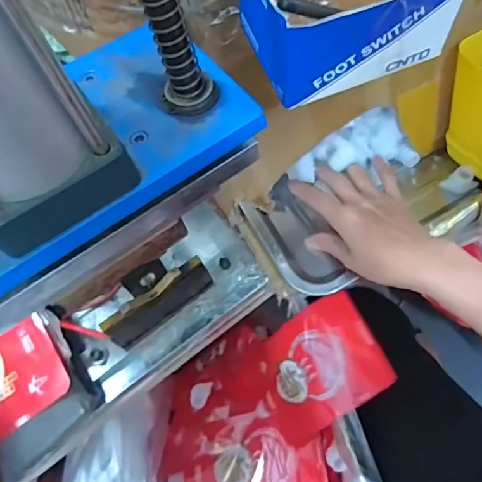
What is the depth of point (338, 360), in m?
0.522
